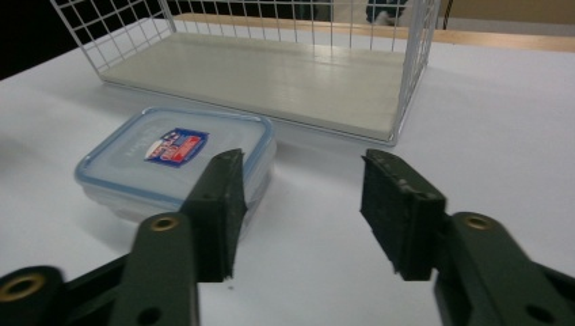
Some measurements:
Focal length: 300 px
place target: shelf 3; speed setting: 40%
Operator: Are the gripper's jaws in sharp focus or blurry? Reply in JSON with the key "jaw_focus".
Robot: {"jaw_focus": "blurry"}
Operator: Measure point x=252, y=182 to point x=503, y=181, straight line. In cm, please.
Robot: 17.4
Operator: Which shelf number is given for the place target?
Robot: The place target is shelf 3.
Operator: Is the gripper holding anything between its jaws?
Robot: No, nothing is held.
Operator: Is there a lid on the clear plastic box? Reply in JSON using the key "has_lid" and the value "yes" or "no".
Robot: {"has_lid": "yes"}
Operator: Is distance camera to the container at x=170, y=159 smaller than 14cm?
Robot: nope
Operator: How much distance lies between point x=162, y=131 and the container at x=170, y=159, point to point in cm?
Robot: 3.8
